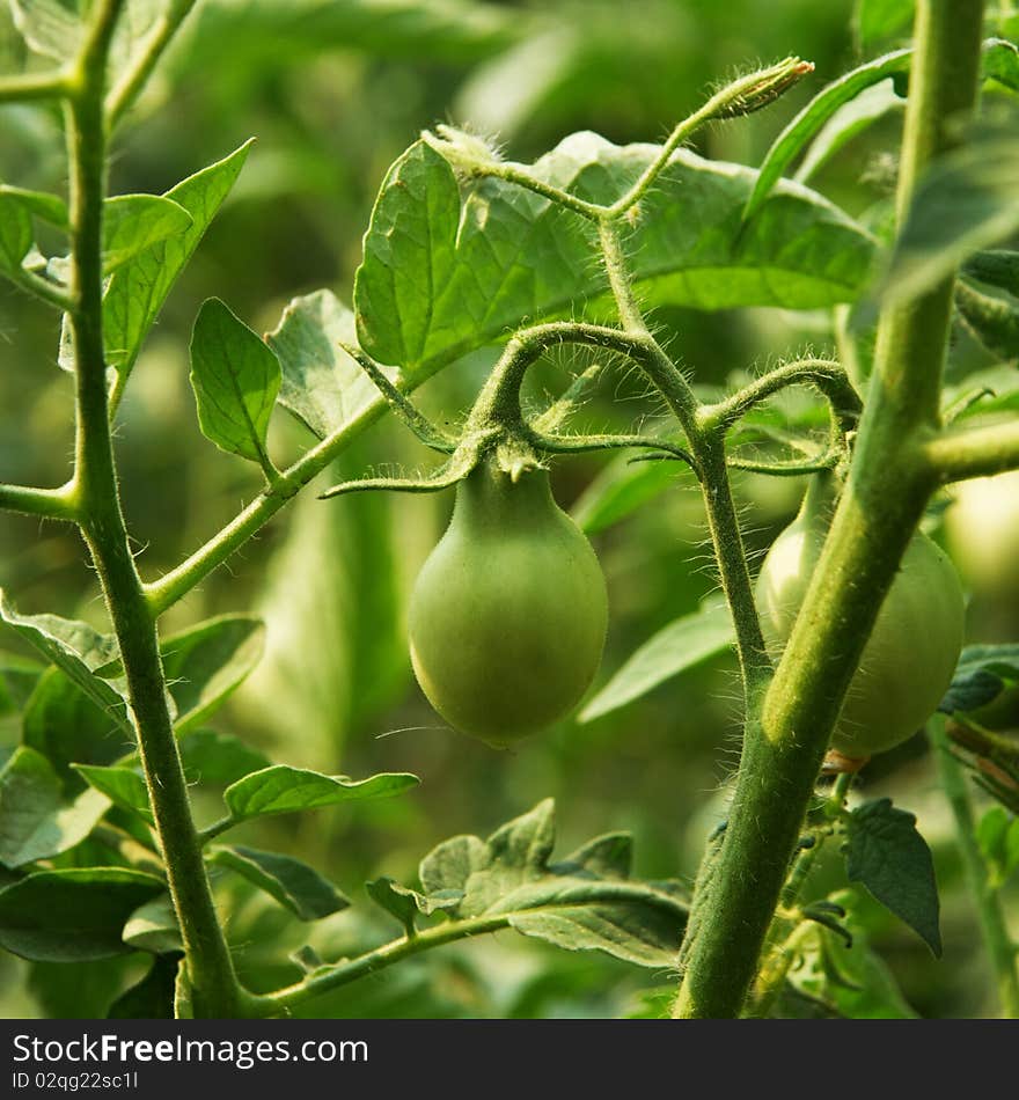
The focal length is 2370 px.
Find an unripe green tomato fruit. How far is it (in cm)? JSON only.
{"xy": [508, 610], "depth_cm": 33.0}
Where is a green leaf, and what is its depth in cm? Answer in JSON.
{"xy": [556, 251], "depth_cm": 37.7}
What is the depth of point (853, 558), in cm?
31.1
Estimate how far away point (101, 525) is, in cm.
32.6
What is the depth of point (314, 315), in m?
0.377
